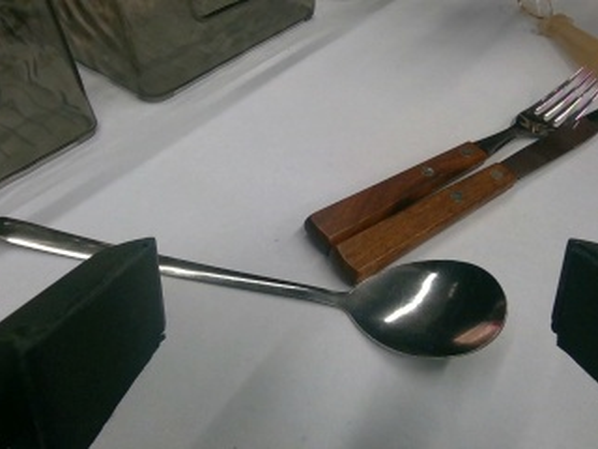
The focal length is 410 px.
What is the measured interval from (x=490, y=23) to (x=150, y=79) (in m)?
0.258

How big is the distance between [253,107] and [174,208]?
0.255 feet

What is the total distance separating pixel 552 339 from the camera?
14.0 cm

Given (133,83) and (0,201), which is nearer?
(0,201)

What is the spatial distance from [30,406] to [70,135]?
0.522 ft

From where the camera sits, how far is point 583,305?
0.069 metres

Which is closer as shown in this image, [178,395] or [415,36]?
[178,395]

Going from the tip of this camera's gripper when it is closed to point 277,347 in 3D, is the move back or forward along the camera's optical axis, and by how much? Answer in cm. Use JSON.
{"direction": "forward", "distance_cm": 2.1}

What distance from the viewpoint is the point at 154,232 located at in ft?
0.529

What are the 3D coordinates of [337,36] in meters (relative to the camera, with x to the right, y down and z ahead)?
(0.026, -0.128, 0.274)

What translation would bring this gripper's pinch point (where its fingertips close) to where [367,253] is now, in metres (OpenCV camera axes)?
(0.009, 0.003, 0.033)

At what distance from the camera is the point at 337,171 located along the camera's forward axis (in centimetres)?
18.9

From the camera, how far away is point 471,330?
122 millimetres

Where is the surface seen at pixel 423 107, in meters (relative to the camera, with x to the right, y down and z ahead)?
(0.071, -0.066, 0.227)

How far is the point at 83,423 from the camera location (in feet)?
0.220

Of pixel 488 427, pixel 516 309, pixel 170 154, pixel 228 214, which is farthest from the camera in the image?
pixel 170 154

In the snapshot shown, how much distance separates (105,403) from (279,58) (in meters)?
0.223

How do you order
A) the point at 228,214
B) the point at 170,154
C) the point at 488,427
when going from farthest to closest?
the point at 170,154, the point at 228,214, the point at 488,427

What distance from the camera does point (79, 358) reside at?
0.065 meters

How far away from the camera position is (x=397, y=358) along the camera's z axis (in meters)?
0.133

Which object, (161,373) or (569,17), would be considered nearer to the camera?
(161,373)

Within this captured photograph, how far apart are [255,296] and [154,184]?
0.071 m

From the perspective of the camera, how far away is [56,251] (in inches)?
6.04

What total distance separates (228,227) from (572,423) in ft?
0.447

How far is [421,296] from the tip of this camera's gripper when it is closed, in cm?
3.6

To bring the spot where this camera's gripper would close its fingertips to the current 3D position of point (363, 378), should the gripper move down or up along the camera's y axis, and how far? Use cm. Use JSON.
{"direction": "down", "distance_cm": 4.2}

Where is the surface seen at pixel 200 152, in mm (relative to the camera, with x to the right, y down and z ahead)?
(-45, -34, 192)
